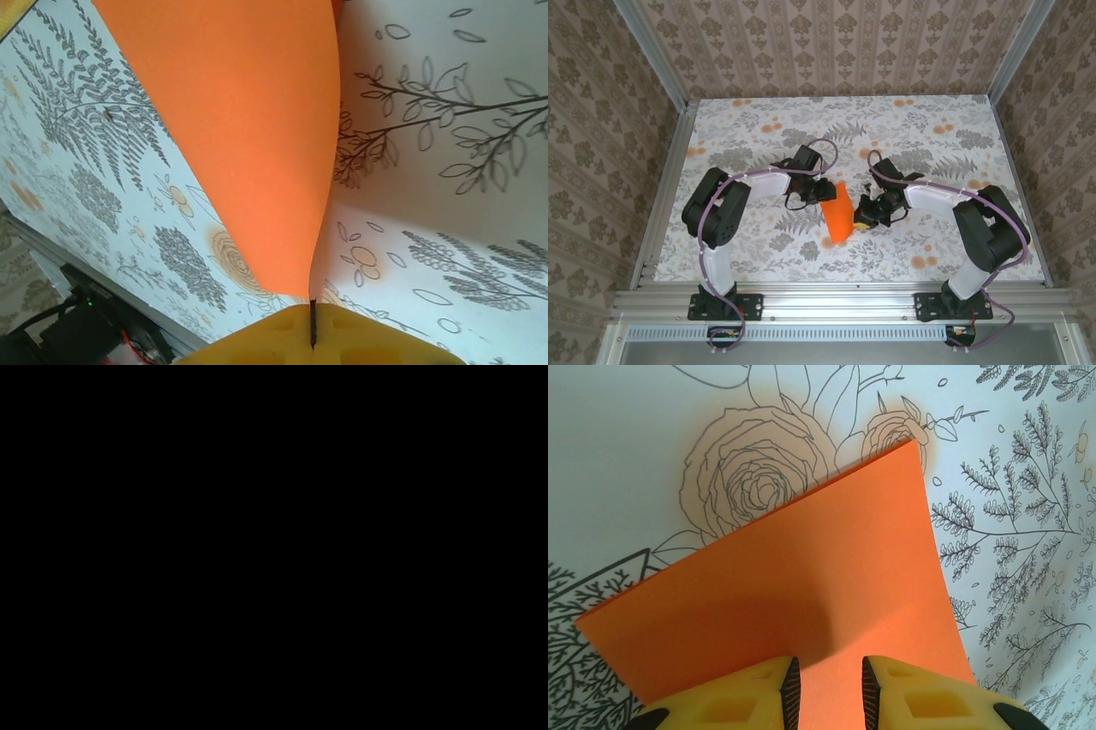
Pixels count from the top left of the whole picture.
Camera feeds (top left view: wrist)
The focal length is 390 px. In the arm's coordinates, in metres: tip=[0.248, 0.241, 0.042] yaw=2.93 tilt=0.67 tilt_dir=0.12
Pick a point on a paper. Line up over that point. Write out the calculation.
Paper: at (235, 104)
Going straight down, the gripper lands at: (378, 241)
Error right in the image ≈ -0.043 m
Error up in the image ≈ 0.036 m
Image right, in the arm's axes = (cos(yaw), sin(yaw)) = (cos(2.93), sin(2.93)) = (-0.978, 0.210)
Image up, in the arm's axes = (-sin(yaw), cos(yaw)) = (-0.210, -0.978)
Move = error right · image right + error up · image up = -0.043 · (-0.978, 0.210) + 0.036 · (-0.210, -0.978) = (0.034, -0.044) m
Target = tip + move = (0.248, 0.241) + (0.034, -0.044) = (0.282, 0.197) m
Distance to move = √(0.034² + (-0.044)²) = 0.056 m
Lined up before the move (within 0.02 m)? 0.056 ≥ 0.02, so no
